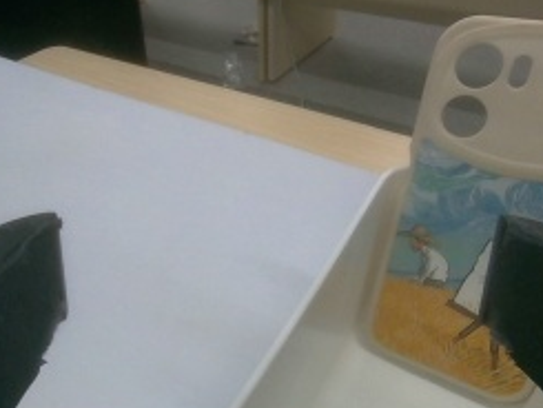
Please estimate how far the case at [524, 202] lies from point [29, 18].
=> 1388 mm
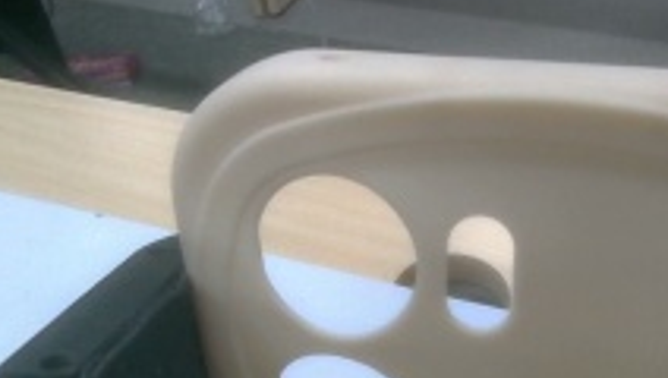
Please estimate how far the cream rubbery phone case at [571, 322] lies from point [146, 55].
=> 1723 mm
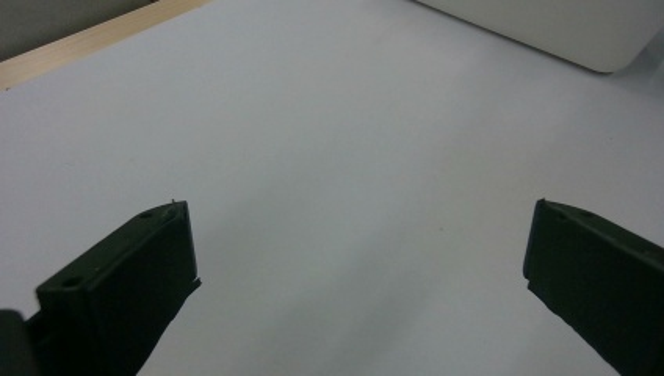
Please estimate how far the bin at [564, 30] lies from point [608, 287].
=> 301 mm
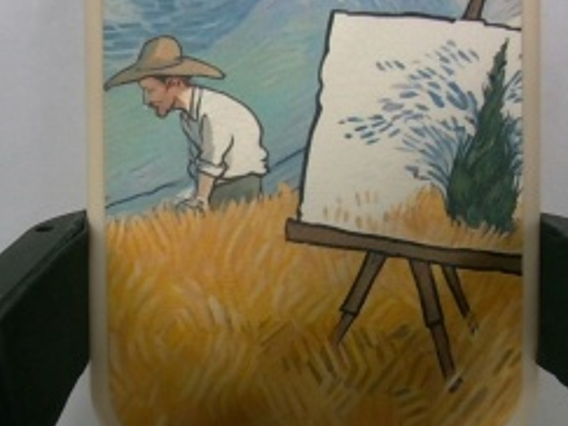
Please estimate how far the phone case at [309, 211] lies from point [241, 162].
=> 13 mm
